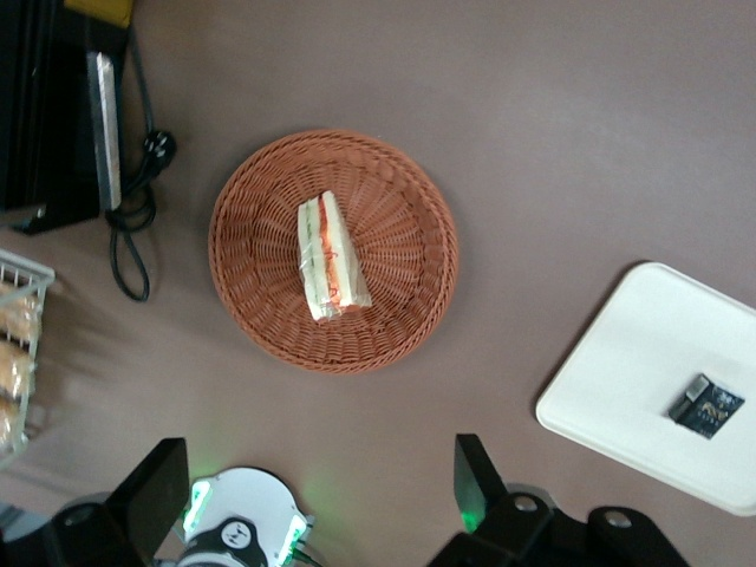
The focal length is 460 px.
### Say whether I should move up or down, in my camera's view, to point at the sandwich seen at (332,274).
Up.

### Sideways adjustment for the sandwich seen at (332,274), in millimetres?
Left by 37 mm.

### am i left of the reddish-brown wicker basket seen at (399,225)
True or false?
True.

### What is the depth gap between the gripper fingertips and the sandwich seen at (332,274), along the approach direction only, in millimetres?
329 mm.

